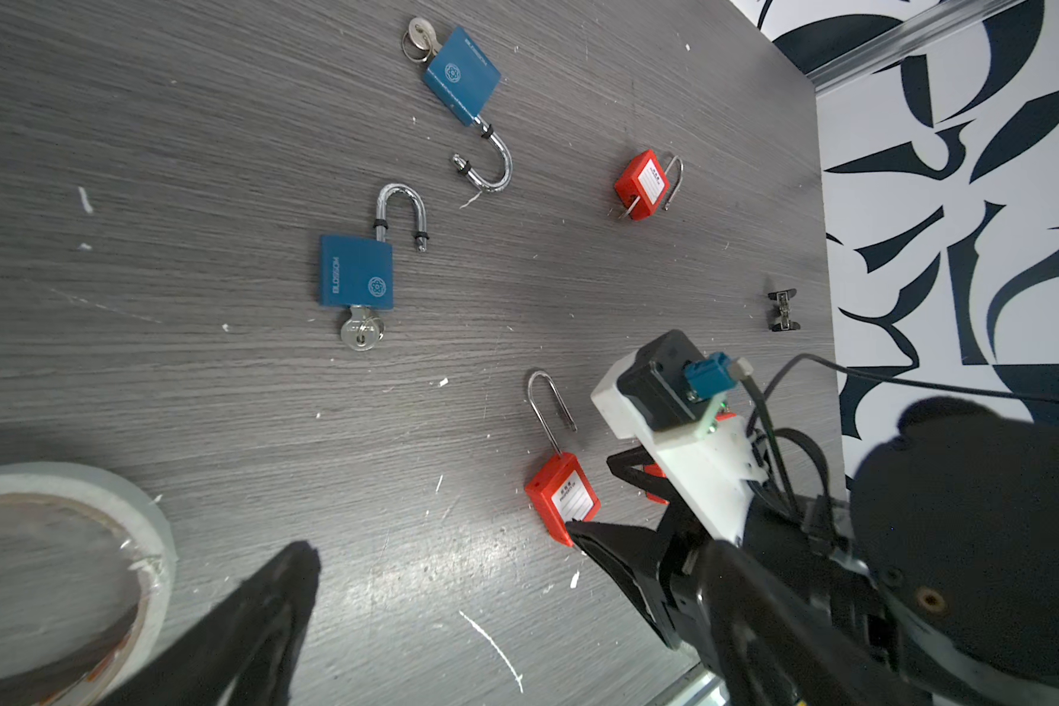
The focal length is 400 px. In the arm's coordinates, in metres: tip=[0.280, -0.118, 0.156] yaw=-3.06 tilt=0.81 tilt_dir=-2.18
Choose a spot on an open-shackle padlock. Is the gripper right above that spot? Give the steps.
Open-shackle padlock: pixel (461, 75)
Where the gripper would land: (349, 473)
Error right in the picture ~ 0.052 m
Error up in the picture ~ 0.227 m
Picture right, in the arm's axes = (cos(yaw), sin(yaw)) = (cos(-3.06), sin(-3.06)) = (-0.997, -0.082)
Picture up, in the arm's axes = (-sin(yaw), cos(yaw)) = (0.082, -0.997)
Move = error right * picture right + error up * picture up = 0.052 * (-0.997, -0.082) + 0.227 * (0.082, -0.997) = (-0.033, -0.231) m
Goal = tip + move = (0.280, -0.118) + (-0.033, -0.231) = (0.247, -0.349) m
Distance to move = sqrt((-0.033)**2 + (-0.231)**2) = 0.233 m
Lined up (within 0.02 m)? 0.233 >= 0.02, so no
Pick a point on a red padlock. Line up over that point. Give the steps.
Red padlock: pixel (642, 183)
Where the gripper would land: (349, 473)
Error right in the picture ~ 0.227 m
Error up in the picture ~ 0.207 m
Picture right, in the arm's axes = (cos(yaw), sin(yaw)) = (cos(-3.06), sin(-3.06)) = (-0.997, -0.082)
Picture up, in the arm's axes = (-sin(yaw), cos(yaw)) = (0.082, -0.997)
Move = error right * picture right + error up * picture up = 0.227 * (-0.997, -0.082) + 0.207 * (0.082, -0.997) = (-0.209, -0.225) m
Goal = tip + move = (0.280, -0.118) + (-0.209, -0.225) = (0.071, -0.343) m
Distance to move = sqrt((-0.209)**2 + (-0.225)**2) = 0.307 m
Lined up to begin with (within 0.02 m)? 0.307 >= 0.02, so no
